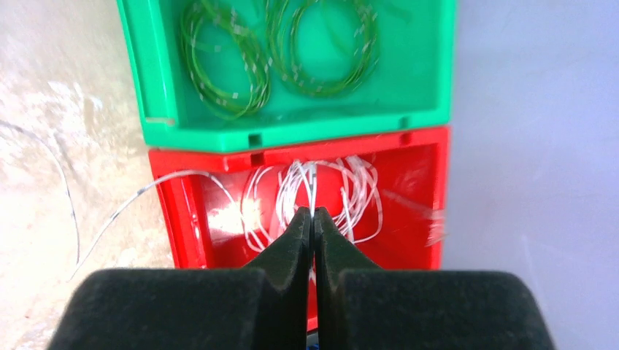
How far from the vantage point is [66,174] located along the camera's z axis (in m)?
0.199

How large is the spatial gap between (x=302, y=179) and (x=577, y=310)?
0.216m

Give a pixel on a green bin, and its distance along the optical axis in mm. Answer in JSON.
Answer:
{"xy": [153, 87], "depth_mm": 172}

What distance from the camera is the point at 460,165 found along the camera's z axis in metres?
0.308

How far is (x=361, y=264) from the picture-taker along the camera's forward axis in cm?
8.2

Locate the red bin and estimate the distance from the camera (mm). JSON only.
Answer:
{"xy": [417, 211], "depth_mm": 227}

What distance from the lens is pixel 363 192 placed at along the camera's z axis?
10.46 inches

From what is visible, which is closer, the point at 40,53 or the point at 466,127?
the point at 40,53

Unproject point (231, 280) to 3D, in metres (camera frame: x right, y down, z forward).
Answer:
(-0.009, 0.011, 0.034)

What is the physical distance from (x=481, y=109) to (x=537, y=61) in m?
0.056

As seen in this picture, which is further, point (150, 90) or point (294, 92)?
point (294, 92)

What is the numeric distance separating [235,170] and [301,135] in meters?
0.039

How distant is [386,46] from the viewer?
0.230 metres

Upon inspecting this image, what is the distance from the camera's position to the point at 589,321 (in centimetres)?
21.2

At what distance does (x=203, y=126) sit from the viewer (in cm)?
17.8

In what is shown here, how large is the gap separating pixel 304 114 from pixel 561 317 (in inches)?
9.29

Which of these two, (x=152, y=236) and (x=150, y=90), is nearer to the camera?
(x=150, y=90)

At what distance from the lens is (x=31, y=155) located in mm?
190

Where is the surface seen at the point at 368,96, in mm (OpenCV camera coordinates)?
(43, -67, 255)
